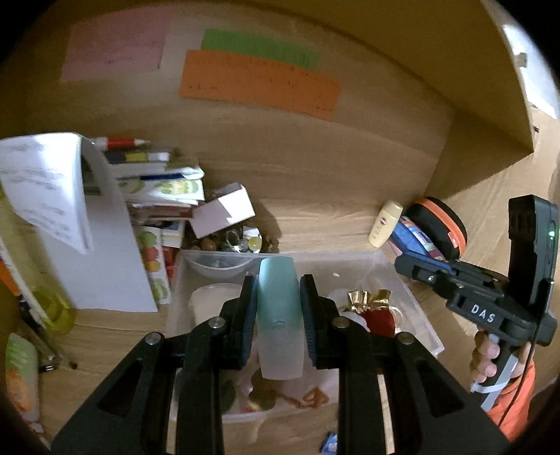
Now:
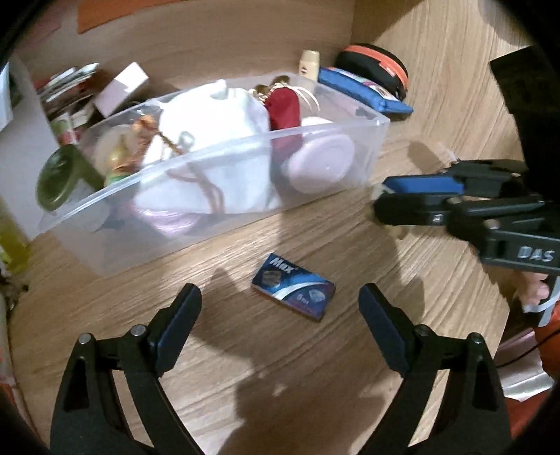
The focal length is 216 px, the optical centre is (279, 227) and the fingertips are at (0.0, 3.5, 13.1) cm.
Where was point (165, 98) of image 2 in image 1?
[272, 256]
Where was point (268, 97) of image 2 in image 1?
[371, 310]
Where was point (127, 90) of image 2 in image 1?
[230, 220]
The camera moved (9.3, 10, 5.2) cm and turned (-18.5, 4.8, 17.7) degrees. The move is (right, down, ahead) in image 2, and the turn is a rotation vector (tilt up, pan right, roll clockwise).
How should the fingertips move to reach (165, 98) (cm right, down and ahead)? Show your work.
In image 1: (272, 256)
Lens distortion: too large to triangulate
Depth ≈ 17.6 cm
Right of the camera ≈ -12.2 cm
Down from the camera ≈ -13.8 cm
Offset = (right, down, depth) - fingertips = (-12.2, -13.8, 17.6) - (0.0, 3.5, 13.1) = (-12.2, -17.3, 4.5) cm
Would the fingertips close on that exact spot? no
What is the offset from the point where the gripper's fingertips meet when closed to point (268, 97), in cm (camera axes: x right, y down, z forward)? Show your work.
In image 1: (371, 310)
Lens distortion: too large to triangulate
Depth ≈ 15.8 cm
Right of the camera ≈ -0.9 cm
Down from the camera ≈ -11.0 cm
Offset = (right, down, depth) - fingertips = (-0.9, -11.0, 15.8) - (0.0, 3.5, 13.1) = (-0.9, -14.5, 2.7) cm
Would the fingertips close on that exact spot? no
